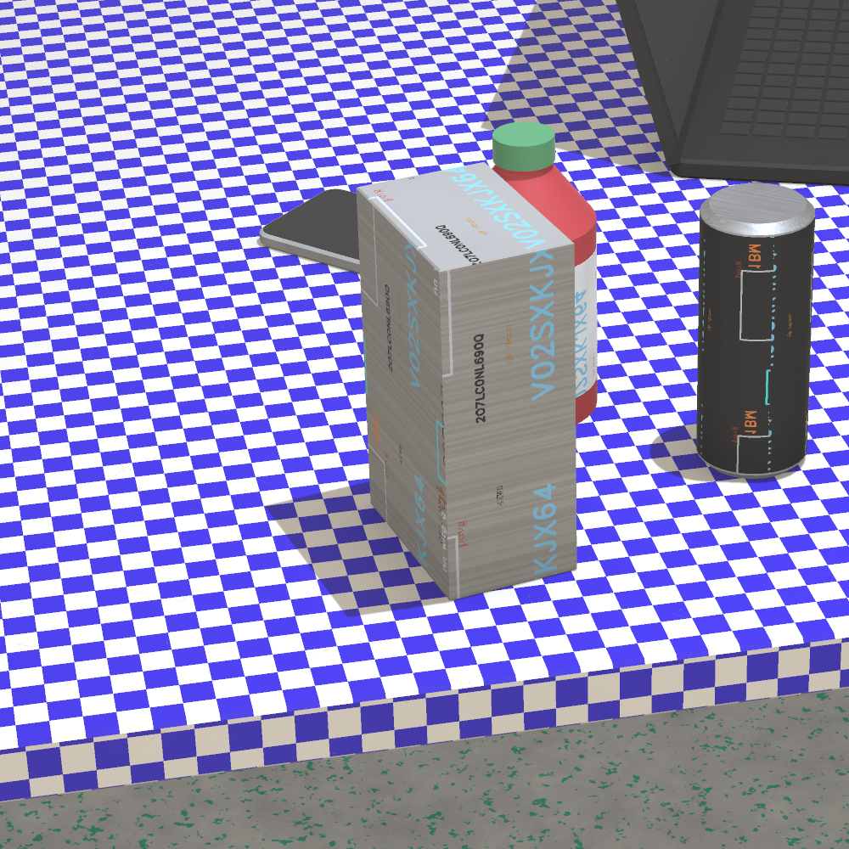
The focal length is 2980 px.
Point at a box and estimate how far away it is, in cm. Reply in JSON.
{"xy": [469, 377], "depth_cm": 128.4}
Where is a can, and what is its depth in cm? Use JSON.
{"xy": [754, 329], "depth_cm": 137.8}
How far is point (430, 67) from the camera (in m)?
1.890
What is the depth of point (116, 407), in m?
1.504
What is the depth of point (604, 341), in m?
1.551
